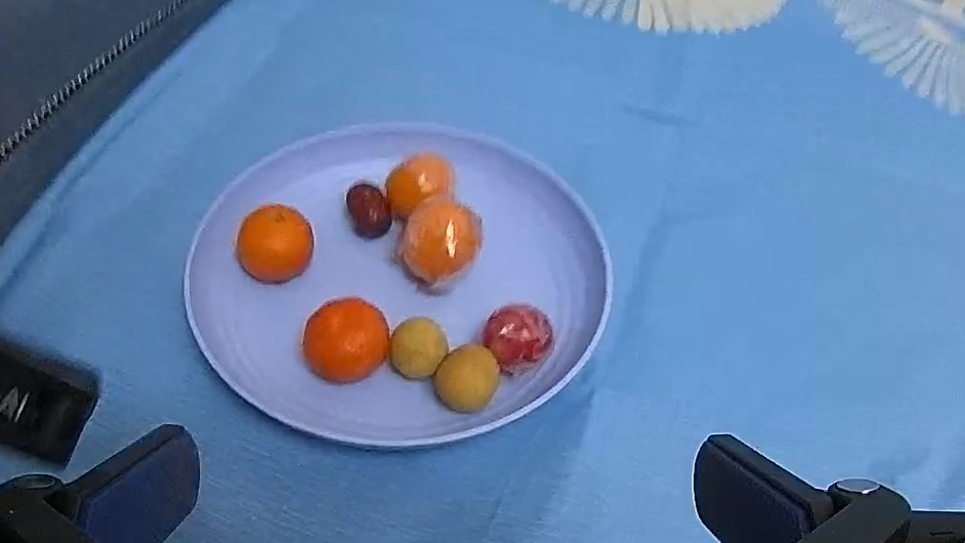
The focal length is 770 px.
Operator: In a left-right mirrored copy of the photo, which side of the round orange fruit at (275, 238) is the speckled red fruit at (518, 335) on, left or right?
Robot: left
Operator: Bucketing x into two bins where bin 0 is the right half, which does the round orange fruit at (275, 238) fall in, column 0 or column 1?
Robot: column 1
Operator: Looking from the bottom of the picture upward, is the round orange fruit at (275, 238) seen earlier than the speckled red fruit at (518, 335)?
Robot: no
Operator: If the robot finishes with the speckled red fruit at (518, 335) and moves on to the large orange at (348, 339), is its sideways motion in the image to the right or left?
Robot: left
